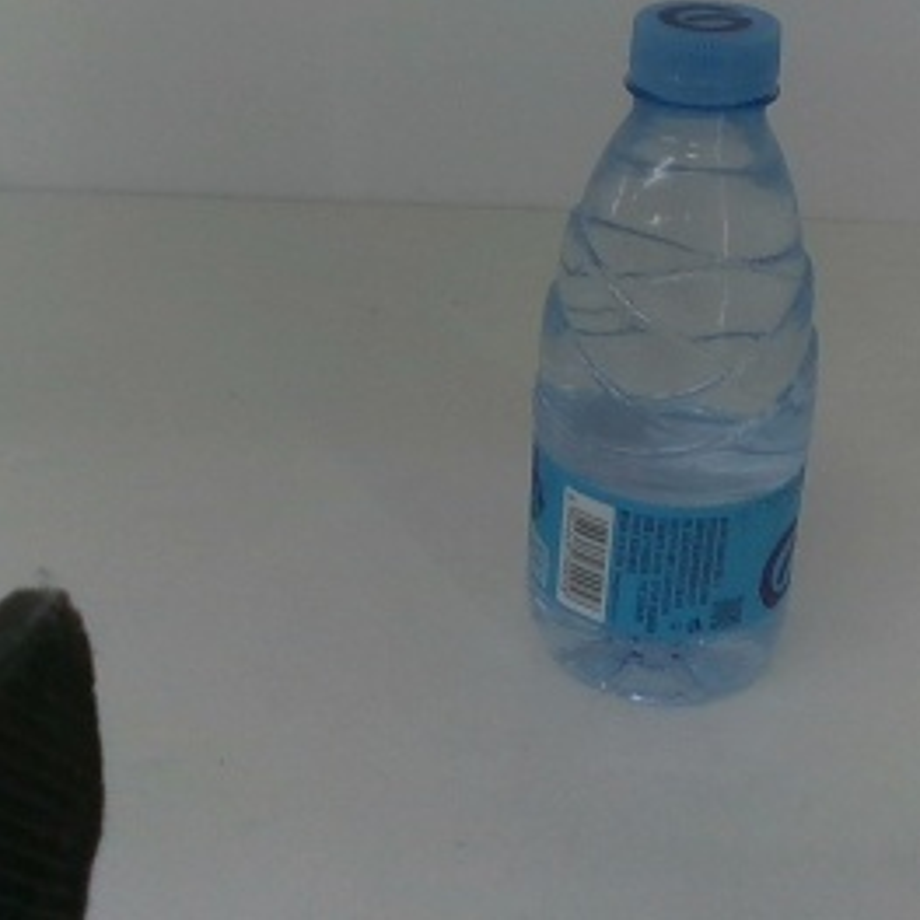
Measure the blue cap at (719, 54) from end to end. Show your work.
True span ~ 3.0 cm
Edge pixels: (631, 54), (778, 54)
Span in pixels = 778 - 631 = 147 px
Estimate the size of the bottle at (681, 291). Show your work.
True span ~ 16.4 cm
Edge pixels: (654, 702), (701, 4)
Span in pixels = sqrt((701 - 654)**2 + (702 - 4)**2) = 700 px
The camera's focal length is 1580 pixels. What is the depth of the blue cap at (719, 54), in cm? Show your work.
Distance from the camera = focal length * true span / span in pixels = 1580 * 3.0 / 147 = 32.2 cm
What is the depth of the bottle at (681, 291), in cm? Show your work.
Distance from the camera = focal length * true span / span in pixels = 1580 * 16.4 / 700 = 37.0 cm
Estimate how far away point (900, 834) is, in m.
0.34
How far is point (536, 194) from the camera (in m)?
0.64
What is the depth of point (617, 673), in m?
0.38
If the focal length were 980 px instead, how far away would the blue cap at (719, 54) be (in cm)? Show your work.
Distance from the camera = focal length * true span / span in pixels = 980 * 3.0 / 147 = 20.0 cm
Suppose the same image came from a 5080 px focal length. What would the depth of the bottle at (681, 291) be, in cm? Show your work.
Distance from the camera = focal length * true span / span in pixels = 5080 * 16.4 / 700 = 119.0 cm
